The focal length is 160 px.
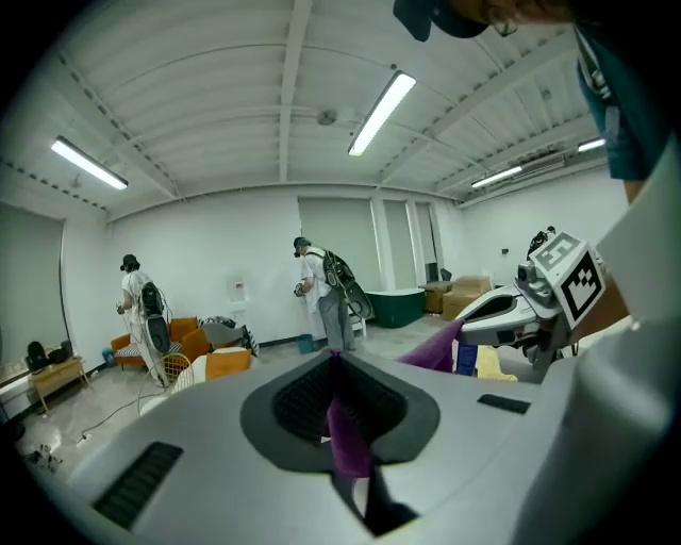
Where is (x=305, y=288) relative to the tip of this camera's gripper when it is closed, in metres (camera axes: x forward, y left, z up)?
(1.800, 0.418, -0.157)

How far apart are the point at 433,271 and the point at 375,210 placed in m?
2.457

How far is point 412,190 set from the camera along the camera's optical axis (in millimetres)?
3454

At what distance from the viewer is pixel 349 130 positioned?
177.9cm

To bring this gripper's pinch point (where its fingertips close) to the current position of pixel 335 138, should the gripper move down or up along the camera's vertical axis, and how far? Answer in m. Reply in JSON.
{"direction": "up", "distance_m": 1.962}

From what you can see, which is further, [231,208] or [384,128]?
[231,208]

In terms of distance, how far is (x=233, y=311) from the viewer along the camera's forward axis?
2.191 metres

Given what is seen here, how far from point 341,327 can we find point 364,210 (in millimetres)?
2585

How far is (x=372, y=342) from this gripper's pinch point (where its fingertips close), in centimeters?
256.1

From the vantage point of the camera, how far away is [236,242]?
8.095 feet

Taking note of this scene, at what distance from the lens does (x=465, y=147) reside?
6.707 feet

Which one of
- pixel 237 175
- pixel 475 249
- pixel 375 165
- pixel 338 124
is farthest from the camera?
pixel 475 249

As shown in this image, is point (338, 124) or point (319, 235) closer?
point (338, 124)

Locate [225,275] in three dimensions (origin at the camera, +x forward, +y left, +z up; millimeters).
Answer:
(2384, 1940, -61)

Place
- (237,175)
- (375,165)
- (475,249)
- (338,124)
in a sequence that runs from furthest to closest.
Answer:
(475,249), (375,165), (237,175), (338,124)

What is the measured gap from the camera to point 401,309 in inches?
105.20

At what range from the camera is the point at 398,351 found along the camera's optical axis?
1.965 metres

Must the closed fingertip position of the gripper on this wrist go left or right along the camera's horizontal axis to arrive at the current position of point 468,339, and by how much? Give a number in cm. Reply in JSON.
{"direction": "right", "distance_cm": 15.0}

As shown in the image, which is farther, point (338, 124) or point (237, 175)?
point (237, 175)

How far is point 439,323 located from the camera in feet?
8.377

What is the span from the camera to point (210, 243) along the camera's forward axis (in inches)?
90.48

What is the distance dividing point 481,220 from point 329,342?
5558mm

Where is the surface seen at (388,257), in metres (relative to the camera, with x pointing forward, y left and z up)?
(3.465, -1.084, 0.322)

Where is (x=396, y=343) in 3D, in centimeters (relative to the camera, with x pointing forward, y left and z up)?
(221.7, -84.4, -107.5)

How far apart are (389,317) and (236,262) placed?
2826 mm

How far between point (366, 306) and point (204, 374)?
2006 millimetres

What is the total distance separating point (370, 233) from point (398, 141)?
6.274 ft
